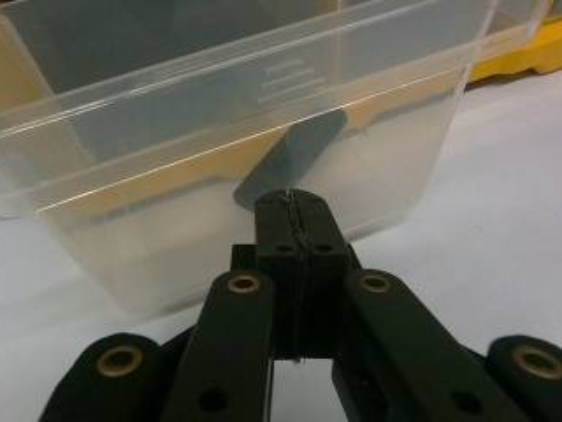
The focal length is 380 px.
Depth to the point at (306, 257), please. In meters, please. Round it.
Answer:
Measured from the camera, the point at (306, 257) is 0.08 m away.
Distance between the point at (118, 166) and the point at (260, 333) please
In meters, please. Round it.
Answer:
The vector from the point at (118, 166) to the point at (260, 333) has a length of 0.05 m.
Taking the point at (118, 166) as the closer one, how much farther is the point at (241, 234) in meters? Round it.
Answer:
Seen from the camera, the point at (241, 234) lies further off than the point at (118, 166) by about 0.04 m.
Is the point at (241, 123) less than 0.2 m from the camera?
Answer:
yes
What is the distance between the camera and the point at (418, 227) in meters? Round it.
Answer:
In camera coordinates, the point at (418, 227) has a depth of 0.17 m.
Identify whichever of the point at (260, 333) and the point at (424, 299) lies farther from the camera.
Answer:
Of the point at (260, 333) and the point at (424, 299), the one sitting further away is the point at (424, 299).
